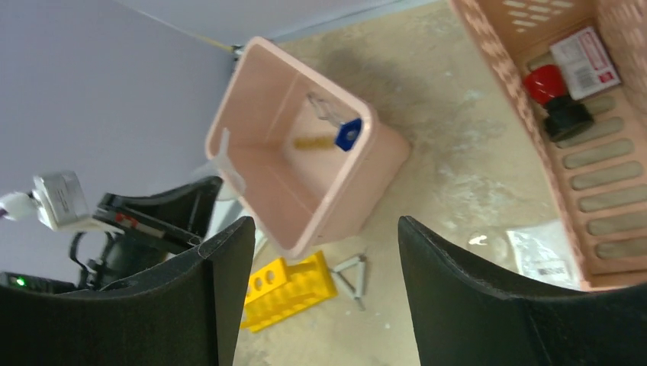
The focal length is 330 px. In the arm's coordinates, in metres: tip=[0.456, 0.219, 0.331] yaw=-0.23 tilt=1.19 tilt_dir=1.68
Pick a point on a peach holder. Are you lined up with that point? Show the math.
Peach holder: at (603, 163)
Spot straight below the gripper: (503, 235)
Error right in the image ≈ 0.100 m
Error up in the image ≈ 0.069 m
Image right, in the arm's axes = (cos(yaw), sin(yaw)) = (cos(-0.23), sin(-0.23)) = (0.974, -0.228)
Image up, in the arm's axes = (-sin(yaw), cos(yaw)) = (0.228, 0.974)
Move = error right × image right + error up × image up = 0.100 × (0.974, -0.228) + 0.069 × (0.228, 0.974) = (0.113, 0.044) m
Goal = tip + move = (0.456, 0.219) + (0.113, 0.044) = (0.569, 0.263) m
Length of the move = √(0.113² + 0.044²) = 0.121 m
Lined up (within 0.02 m)? 0.121 ≥ 0.02, so no
